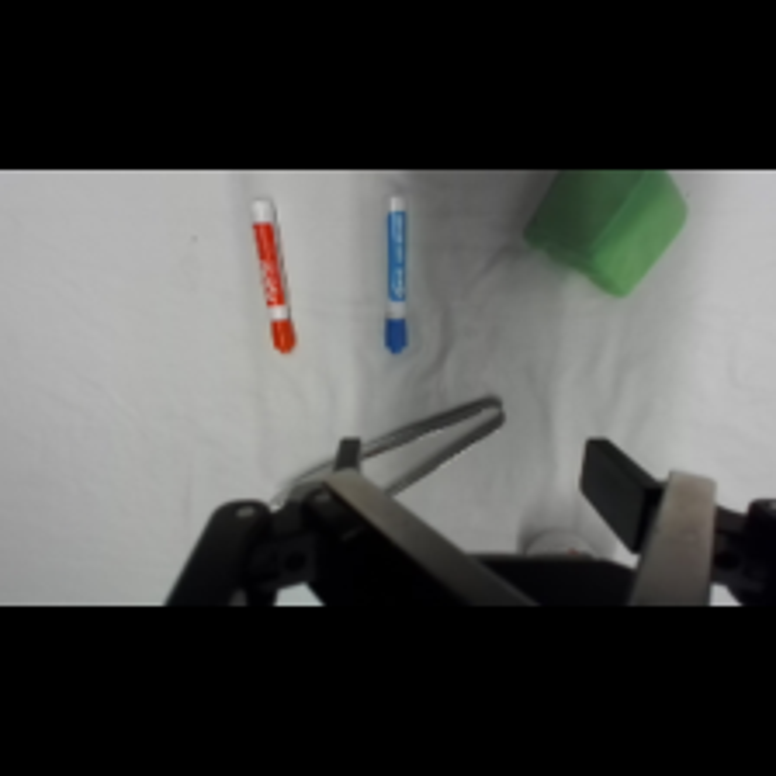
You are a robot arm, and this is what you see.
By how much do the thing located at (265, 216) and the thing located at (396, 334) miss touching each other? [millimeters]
81
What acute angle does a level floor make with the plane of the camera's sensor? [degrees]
17
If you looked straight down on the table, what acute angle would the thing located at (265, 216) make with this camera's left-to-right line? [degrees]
84
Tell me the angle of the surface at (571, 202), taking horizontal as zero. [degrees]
48
